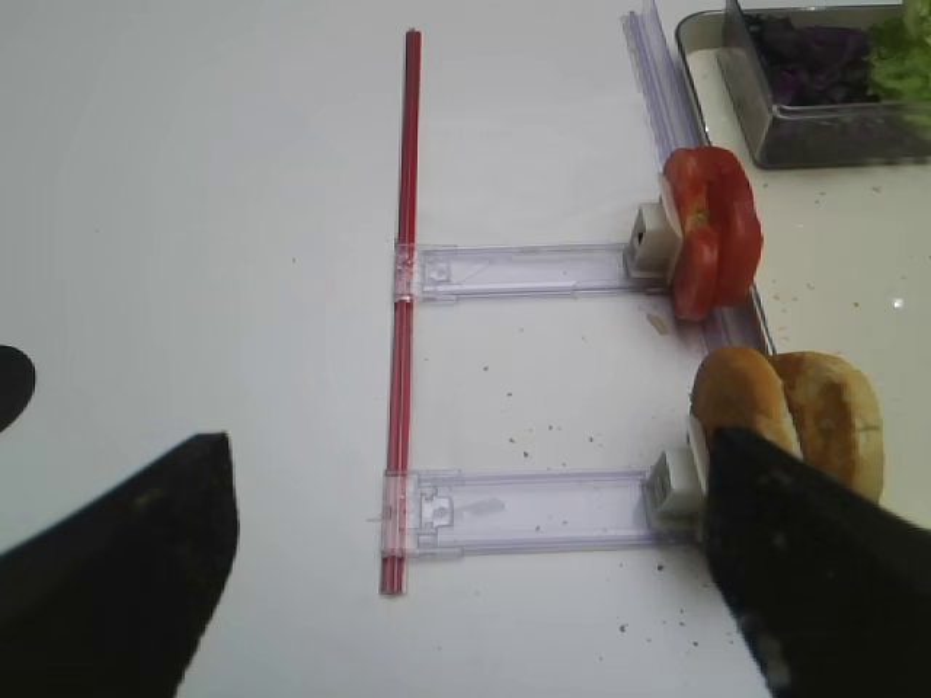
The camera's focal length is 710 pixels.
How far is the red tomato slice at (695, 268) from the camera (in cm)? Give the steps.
Actual span ≈ 4.5 cm
Opposite edges: (692, 320), (698, 229)
Span in pixels = sqrt((698 - 692)^2 + (320 - 229)^2) = 91 px
Depth = focal length * actual span / span in pixels = 710 * 4.5 / 91 = 35.1 cm
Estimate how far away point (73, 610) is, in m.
0.074
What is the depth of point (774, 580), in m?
0.097
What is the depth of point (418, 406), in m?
0.362
